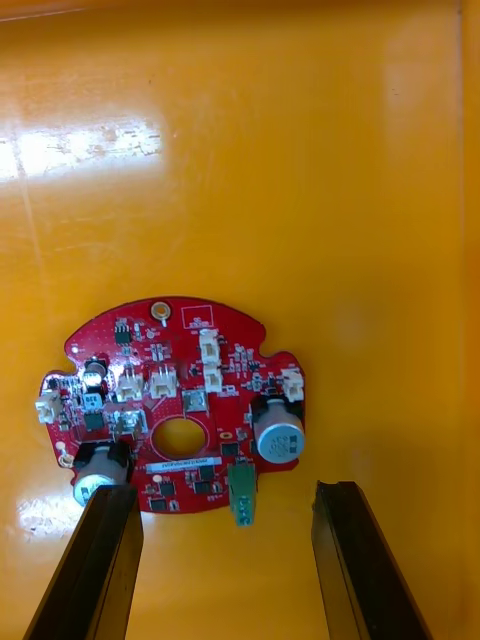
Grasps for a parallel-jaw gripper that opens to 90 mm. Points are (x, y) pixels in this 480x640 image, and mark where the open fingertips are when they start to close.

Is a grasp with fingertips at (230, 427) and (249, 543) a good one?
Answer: No

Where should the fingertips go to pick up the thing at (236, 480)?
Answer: [[199, 492], [283, 486]]

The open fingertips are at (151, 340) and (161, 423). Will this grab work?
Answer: Yes

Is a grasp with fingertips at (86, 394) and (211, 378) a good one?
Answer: No

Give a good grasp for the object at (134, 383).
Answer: [[144, 412], [145, 354]]

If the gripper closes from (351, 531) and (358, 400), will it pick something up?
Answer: No

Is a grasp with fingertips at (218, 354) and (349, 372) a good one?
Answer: No

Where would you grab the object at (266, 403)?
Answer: [[220, 419], [336, 397]]

